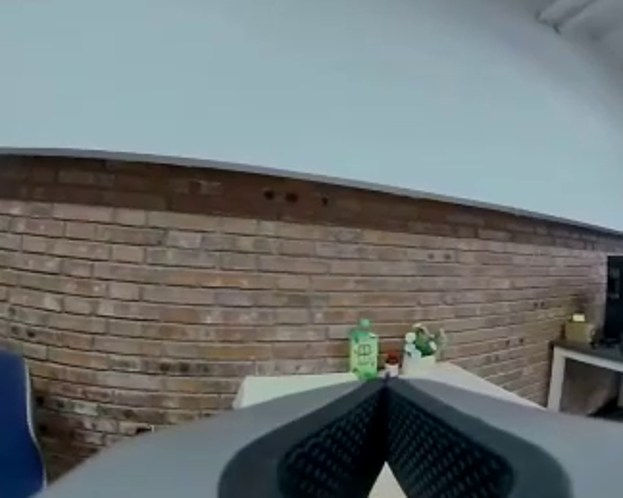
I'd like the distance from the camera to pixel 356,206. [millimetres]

1058 millimetres

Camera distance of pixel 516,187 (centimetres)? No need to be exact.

105 centimetres

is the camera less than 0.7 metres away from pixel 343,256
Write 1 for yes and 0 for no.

0

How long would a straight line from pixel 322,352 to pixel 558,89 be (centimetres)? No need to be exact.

193 centimetres

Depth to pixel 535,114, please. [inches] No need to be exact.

44 inches

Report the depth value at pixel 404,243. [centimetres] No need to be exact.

108 centimetres

